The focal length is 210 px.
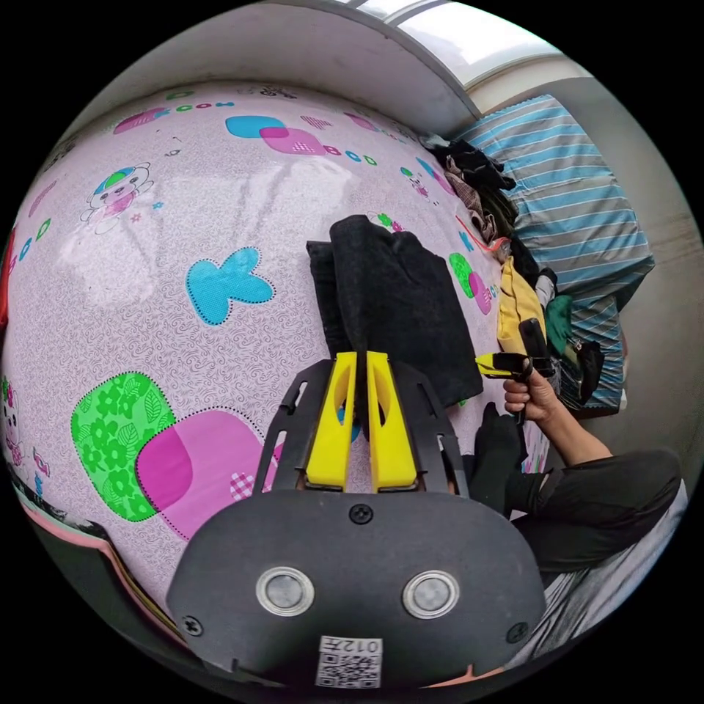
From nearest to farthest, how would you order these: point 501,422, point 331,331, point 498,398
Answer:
point 331,331 < point 501,422 < point 498,398

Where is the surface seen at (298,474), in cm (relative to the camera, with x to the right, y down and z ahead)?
(-1.9, 3.9, 6.2)

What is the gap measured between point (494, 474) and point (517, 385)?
0.178 meters

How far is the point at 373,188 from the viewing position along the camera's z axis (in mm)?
379

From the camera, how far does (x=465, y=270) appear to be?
1.751 ft

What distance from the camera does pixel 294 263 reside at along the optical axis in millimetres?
248

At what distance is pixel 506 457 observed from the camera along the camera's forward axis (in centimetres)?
31.1

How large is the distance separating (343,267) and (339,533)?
23.6 centimetres

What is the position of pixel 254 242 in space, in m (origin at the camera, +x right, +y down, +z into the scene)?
(-0.128, -0.146, 0.222)

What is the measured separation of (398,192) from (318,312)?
447mm

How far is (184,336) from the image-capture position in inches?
6.57

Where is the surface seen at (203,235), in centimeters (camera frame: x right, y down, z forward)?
(-18.5, -14.8, 18.6)

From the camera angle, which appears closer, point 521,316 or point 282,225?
point 282,225

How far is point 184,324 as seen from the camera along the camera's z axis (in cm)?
16.8

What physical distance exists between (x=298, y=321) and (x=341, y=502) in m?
0.215

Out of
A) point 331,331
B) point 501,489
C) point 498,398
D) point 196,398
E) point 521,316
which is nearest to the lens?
point 196,398

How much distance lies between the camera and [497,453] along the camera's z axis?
325mm

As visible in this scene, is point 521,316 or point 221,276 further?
point 521,316

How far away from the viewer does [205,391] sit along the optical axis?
0.171 m

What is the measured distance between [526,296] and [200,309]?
104.4 cm

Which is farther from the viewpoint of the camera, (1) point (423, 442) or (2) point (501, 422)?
(2) point (501, 422)

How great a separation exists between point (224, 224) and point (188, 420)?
236 millimetres

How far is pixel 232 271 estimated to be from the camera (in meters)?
0.203
